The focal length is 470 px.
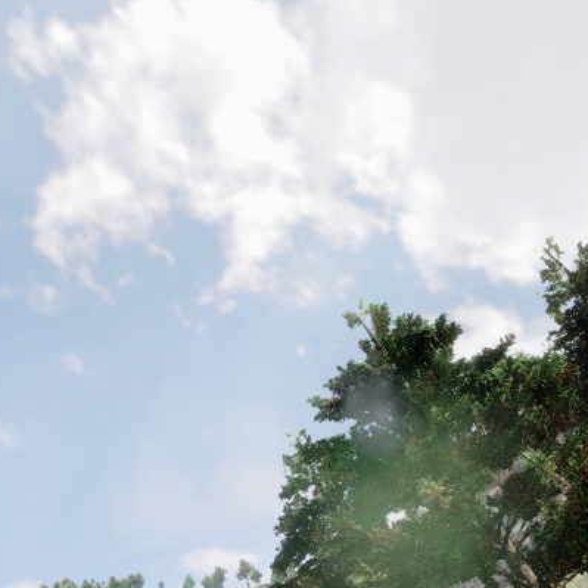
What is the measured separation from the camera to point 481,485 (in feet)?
14.1

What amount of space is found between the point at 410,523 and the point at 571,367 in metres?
2.91

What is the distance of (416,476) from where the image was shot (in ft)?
16.3

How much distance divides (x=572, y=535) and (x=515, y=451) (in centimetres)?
223

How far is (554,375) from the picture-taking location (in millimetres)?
5200

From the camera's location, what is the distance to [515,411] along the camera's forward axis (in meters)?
5.85

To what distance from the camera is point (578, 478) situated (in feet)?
13.2

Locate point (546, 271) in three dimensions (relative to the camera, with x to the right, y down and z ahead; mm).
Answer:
(9063, -677, 16069)

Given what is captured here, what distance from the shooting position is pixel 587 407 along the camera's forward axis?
11.8 m

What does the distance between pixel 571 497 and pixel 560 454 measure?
1515 millimetres

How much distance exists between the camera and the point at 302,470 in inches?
591

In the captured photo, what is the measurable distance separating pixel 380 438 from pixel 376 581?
2911 millimetres

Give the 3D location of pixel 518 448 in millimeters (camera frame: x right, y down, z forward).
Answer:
(3476, 2422, 6709)

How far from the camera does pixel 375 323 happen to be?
28.0ft

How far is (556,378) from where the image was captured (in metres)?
5.27

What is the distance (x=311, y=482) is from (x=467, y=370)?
10444 millimetres

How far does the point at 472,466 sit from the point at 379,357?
2.11m

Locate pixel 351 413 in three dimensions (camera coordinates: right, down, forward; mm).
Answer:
(981, 2005, 7465)
